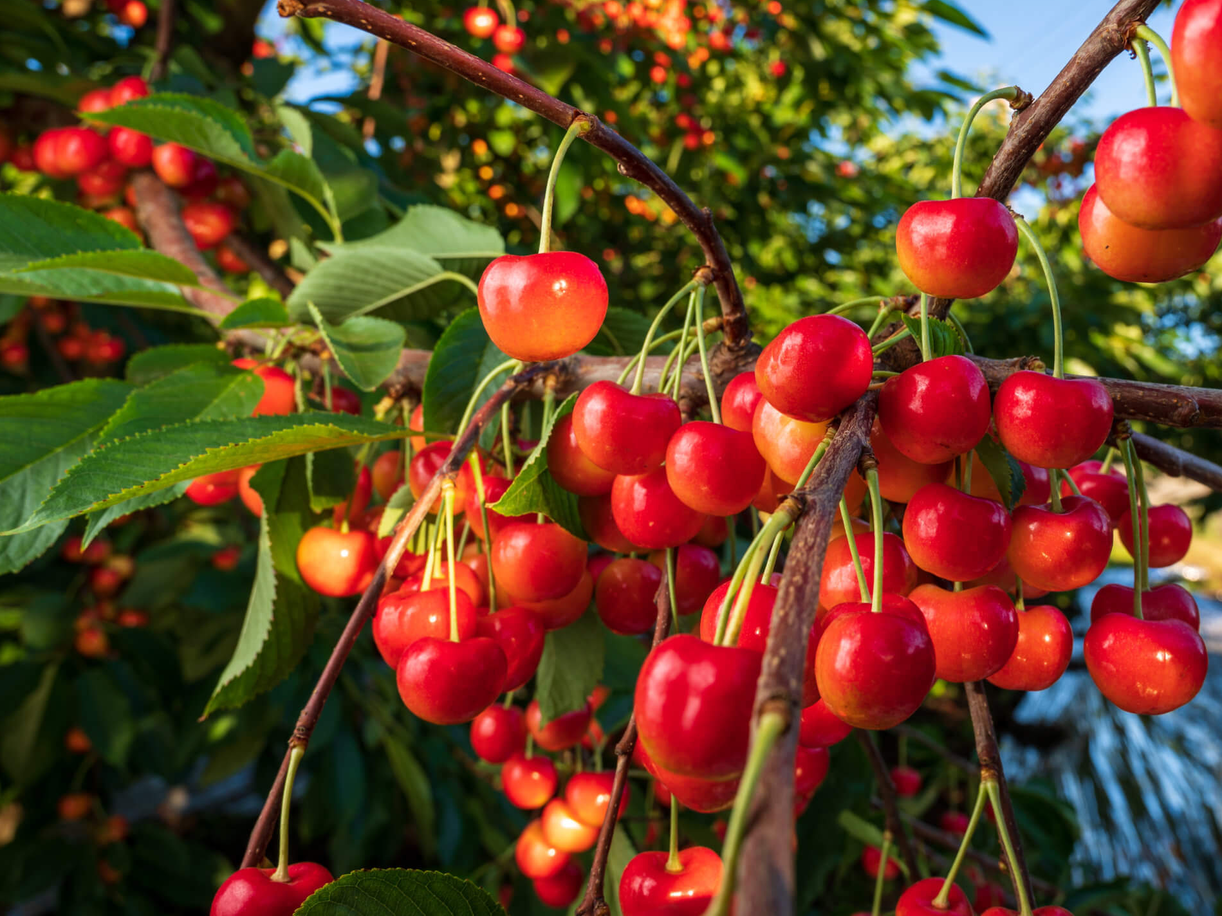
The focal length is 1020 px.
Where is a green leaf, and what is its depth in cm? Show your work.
Position in the image: (196, 457)
Edge pixels: (18, 529), (407, 430)
Size in the image = √((407 - 18)² + (529 - 430)²) = 401 px
True size ≈ 8.2 cm
Depth = focal length · true size / size in the image = 1020 · 8.2 / 401 = 20.9 cm
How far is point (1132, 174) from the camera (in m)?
0.153
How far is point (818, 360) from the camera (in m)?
0.163
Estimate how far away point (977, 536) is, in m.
0.177
